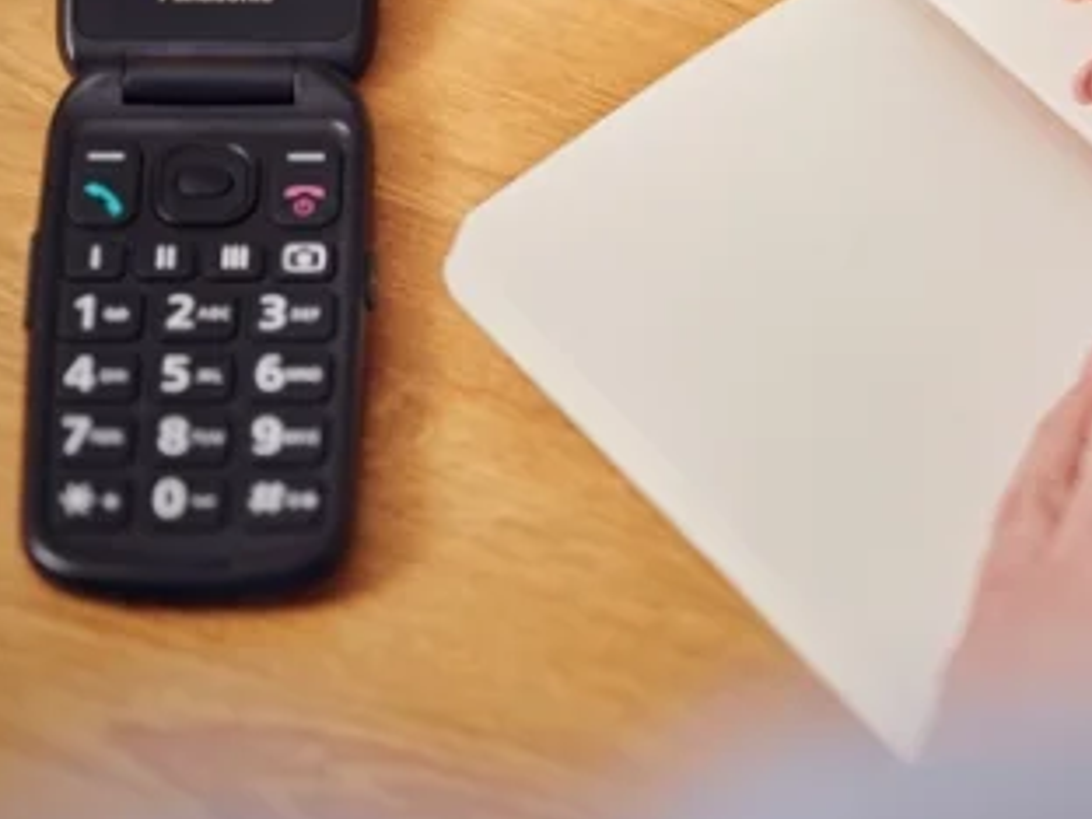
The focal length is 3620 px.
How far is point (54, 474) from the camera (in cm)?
59.8
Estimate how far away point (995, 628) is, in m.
0.572
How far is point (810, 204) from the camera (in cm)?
62.3
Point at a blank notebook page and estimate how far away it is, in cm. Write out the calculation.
Pixel: (827, 309)
Opposite edges: (778, 8), (890, 743)
Apparent size = √((890 − 778)² + (743 − 8)²) = 743 px
Physical size ≈ 12.6 cm
Distance = focal length × physical size ÷ apparent size = 3620 × 12.6 ÷ 743 = 61.4 cm
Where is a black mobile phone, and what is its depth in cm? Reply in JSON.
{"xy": [208, 92], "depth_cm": 63.8}
